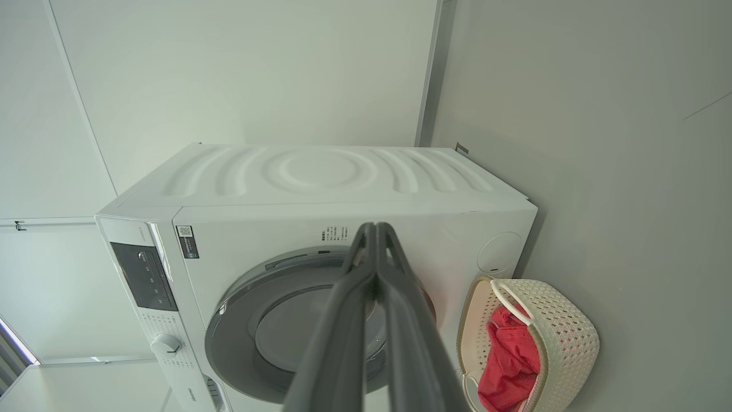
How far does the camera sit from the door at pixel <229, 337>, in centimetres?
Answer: 54.9 cm.
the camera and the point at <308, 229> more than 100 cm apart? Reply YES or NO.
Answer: NO.
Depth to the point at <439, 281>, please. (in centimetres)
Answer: 58.8 cm.
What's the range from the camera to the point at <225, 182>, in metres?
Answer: 0.576 m.
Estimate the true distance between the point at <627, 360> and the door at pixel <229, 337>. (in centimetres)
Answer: 69.2 cm.
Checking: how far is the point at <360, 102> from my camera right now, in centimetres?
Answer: 99.7 cm.
